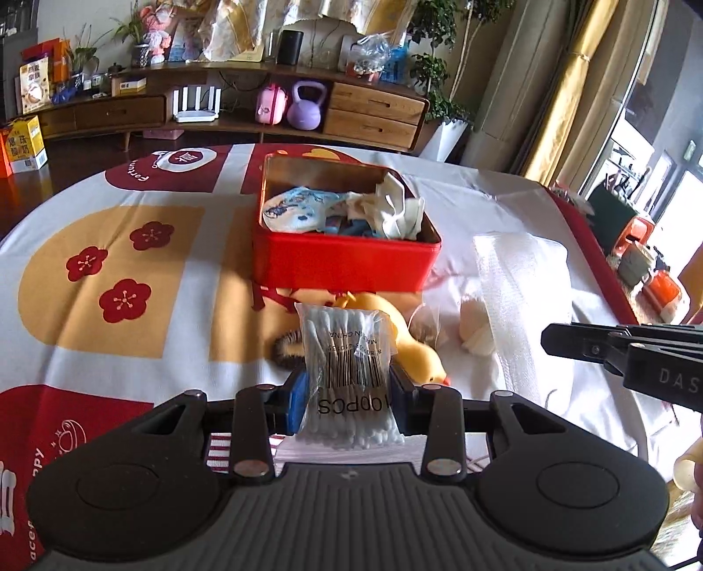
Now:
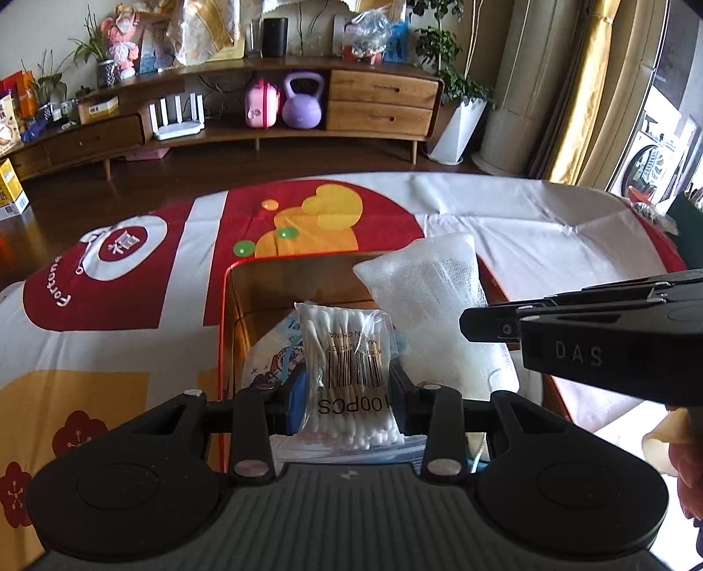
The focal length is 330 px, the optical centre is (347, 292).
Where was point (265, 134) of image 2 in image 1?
[270, 130]
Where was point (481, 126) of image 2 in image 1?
[462, 144]
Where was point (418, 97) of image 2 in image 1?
[405, 114]
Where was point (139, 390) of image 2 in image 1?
[198, 214]
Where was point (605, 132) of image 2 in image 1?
[573, 158]
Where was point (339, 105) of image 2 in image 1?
[336, 113]
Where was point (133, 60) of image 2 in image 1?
[164, 48]
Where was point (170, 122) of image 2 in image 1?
[189, 108]
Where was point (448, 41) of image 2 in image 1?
[439, 67]
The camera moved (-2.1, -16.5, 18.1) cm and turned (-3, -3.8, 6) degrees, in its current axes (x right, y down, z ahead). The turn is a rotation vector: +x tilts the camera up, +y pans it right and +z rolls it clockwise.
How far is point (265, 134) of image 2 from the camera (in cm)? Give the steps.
In image 1: (270, 130)
Lens distortion: too large to triangulate
Depth: about 131.1 cm
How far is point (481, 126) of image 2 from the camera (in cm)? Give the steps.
In image 1: (462, 144)
Lens distortion: too large to triangulate
Depth: about 156.0 cm
